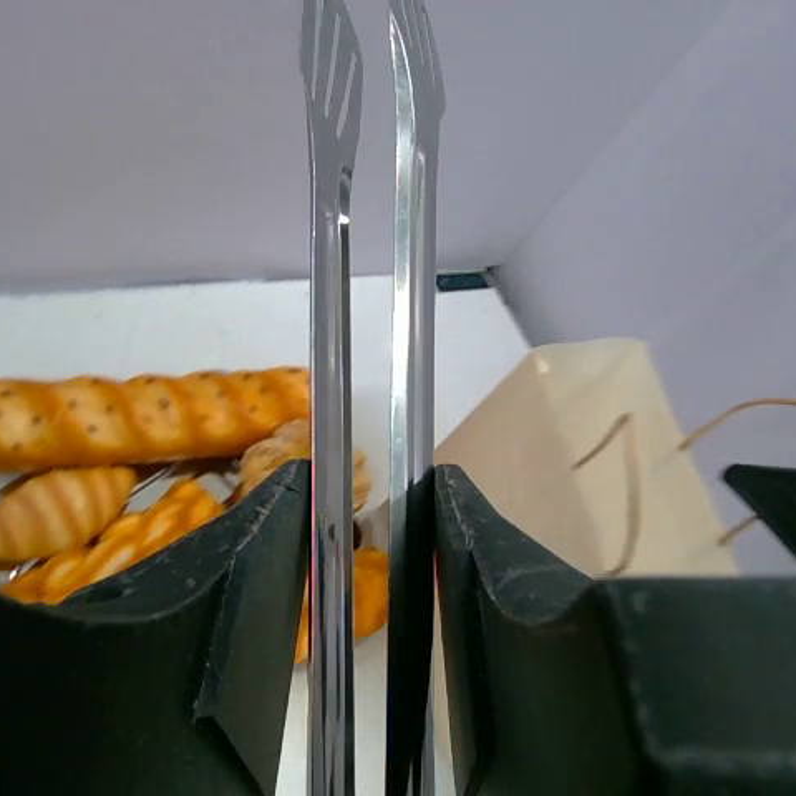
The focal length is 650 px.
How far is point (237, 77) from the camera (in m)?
0.55
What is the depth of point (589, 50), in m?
0.70
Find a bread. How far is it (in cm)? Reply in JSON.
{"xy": [7, 423], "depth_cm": 52.6}
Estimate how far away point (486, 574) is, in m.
0.08
